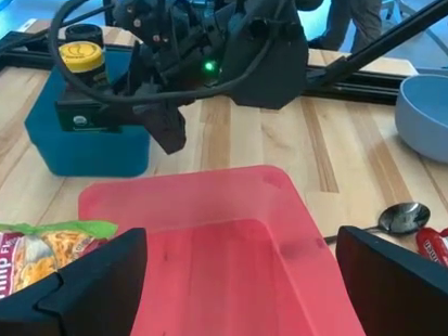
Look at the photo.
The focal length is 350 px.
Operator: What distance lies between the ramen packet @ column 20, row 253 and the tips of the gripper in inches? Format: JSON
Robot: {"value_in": 7.8}
